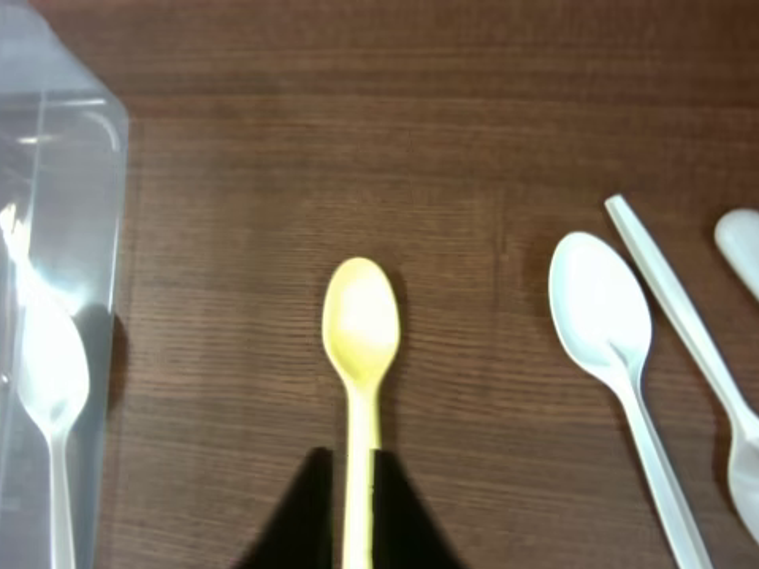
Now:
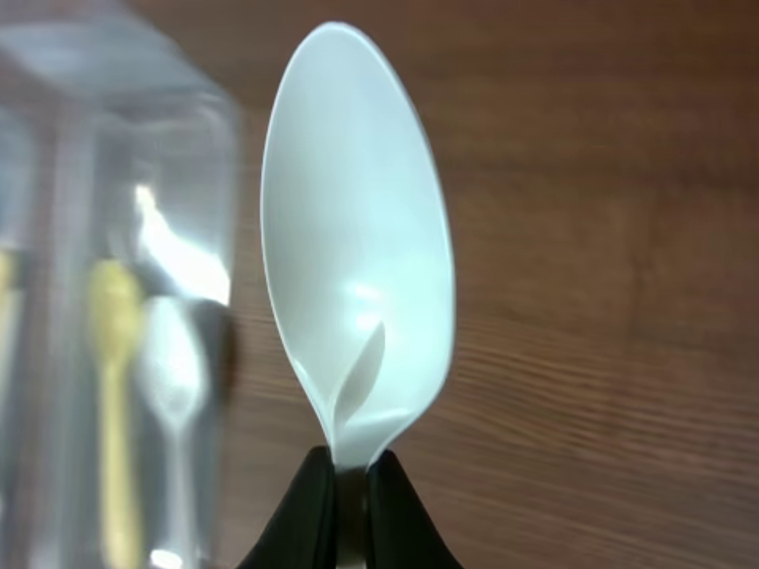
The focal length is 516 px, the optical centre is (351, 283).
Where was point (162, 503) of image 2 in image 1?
[40, 525]
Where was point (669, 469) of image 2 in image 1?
[531, 420]
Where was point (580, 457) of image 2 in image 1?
[460, 419]
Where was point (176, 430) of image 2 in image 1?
[57, 439]
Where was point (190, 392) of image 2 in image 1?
[76, 398]
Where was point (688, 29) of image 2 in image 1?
[520, 62]
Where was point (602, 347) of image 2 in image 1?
[472, 320]
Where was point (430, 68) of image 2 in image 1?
[315, 85]
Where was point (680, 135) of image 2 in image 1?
[520, 144]
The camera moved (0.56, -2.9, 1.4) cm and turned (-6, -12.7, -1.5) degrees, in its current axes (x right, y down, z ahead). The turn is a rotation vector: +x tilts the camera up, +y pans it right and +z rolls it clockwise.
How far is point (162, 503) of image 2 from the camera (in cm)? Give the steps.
Same point in image 1: (40, 525)
Lens distortion: small
Corrected for the turn = (40, 525) rotated by (6, 12.7, 1.5) degrees = (184, 437)
Shift in y = 437 - 503 = -66 px
Pixels from centre = 437 - 283 = 154 px
Depth = (focal length · move down - pixels from centre · move ahead) / shift = (516 · (-2.9) - 154 · 1.4) / (-66) = (-1496.4 - 215.6) / (-66) = -1712 / (-66) = 25.9 cm
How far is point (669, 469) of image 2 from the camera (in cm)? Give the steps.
Same point in image 1: (531, 420)
Lens distortion: small
Corrected for the turn = (531, 420) rotated by (6, 12.7, 1.5) degrees = (663, 382)
Shift in y = 382 - 469 = -87 px
Pixels from centre = 382 - 283 = 99 px
Depth = (focal length · move down - pixels from centre · move ahead) / shift = (516 · (-2.9) - 99 · 1.4) / (-87) = (-1496.4 - 138.6) / (-87) = -1635 / (-87) = 18.8 cm
